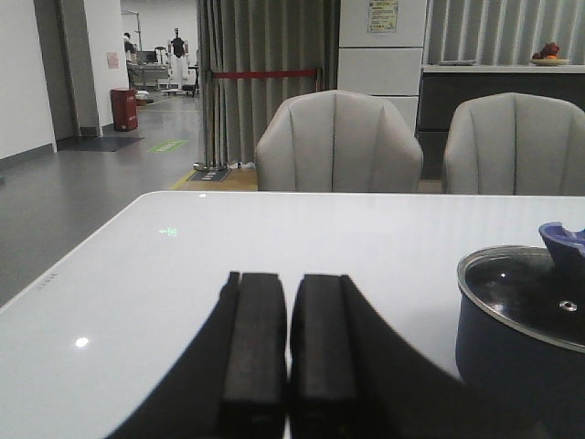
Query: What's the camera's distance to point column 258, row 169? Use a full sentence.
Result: Along the camera's viewing axis, point column 258, row 169 is 1.261 meters out.
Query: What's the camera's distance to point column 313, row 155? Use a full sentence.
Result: Along the camera's viewing axis, point column 313, row 155 is 1.333 meters out.
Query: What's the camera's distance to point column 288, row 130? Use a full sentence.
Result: Along the camera's viewing axis, point column 288, row 130 is 1.300 meters out.
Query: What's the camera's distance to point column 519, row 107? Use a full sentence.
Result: Along the camera's viewing axis, point column 519, row 107 is 1.317 meters out.
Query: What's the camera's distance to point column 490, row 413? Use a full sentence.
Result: Along the camera's viewing axis, point column 490, row 413 is 0.064 meters out.
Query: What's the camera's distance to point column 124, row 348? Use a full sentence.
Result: Along the camera's viewing axis, point column 124, row 348 is 0.429 meters out.
